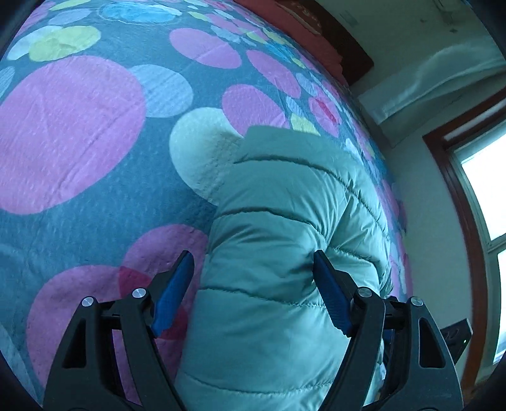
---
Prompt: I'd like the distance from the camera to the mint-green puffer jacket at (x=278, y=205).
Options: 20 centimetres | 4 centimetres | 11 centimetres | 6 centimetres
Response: 11 centimetres

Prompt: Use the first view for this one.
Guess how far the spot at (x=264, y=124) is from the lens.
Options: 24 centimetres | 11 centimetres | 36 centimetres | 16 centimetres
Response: 24 centimetres

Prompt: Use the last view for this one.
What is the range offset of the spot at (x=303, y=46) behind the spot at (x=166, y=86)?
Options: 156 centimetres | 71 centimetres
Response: 71 centimetres

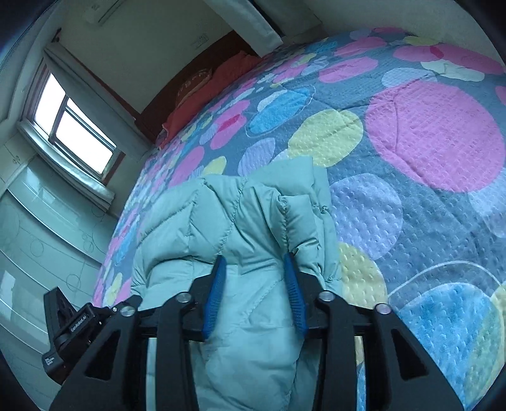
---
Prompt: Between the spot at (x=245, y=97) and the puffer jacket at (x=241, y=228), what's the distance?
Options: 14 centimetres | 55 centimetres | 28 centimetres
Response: 55 centimetres

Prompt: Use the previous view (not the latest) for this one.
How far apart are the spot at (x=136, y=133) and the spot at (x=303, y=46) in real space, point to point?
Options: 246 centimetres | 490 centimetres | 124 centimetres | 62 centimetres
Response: 124 centimetres

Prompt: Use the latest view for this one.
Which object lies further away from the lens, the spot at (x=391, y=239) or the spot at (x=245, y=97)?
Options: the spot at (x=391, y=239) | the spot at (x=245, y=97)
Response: the spot at (x=245, y=97)

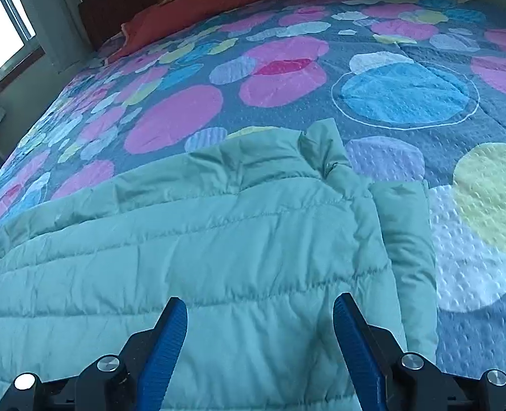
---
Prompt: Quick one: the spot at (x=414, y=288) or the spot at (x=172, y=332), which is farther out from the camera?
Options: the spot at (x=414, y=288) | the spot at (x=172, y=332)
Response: the spot at (x=414, y=288)

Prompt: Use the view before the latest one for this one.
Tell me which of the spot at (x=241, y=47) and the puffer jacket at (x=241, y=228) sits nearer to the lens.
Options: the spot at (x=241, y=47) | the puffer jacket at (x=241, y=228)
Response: the puffer jacket at (x=241, y=228)

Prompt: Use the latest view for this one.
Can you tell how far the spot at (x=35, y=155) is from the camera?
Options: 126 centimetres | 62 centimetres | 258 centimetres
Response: 62 centimetres

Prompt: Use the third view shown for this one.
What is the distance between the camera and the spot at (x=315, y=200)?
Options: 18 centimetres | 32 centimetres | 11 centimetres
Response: 18 centimetres

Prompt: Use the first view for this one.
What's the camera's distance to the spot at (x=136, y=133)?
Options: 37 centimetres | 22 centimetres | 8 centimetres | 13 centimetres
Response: 13 centimetres

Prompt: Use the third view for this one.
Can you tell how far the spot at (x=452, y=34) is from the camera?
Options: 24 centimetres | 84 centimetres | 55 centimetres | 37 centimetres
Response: 37 centimetres

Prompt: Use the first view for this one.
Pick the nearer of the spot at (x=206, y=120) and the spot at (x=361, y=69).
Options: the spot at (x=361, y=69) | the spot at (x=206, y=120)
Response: the spot at (x=206, y=120)

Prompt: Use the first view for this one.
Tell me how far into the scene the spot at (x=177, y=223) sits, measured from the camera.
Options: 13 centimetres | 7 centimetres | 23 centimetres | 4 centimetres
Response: 13 centimetres

